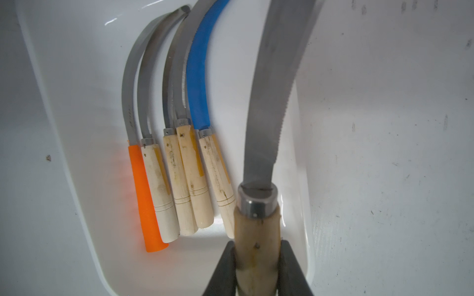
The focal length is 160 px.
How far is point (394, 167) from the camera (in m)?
0.20
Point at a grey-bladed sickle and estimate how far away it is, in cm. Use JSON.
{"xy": [175, 16], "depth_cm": 20.1}
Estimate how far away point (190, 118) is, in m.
0.22
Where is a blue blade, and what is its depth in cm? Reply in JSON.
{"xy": [196, 58], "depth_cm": 20.1}
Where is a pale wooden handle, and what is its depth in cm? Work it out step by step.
Location: (165, 211)
Edge pixels: (149, 145), (172, 241)
Size in pixels = sqrt((172 - 149)^2 + (241 - 145)^2) = 99 px
Physical size ≈ 13.0 cm
Depth = focal length * physical size / size in pixels = 160 * 13.0 / 99 = 21.0 cm
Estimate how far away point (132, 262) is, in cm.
20.7
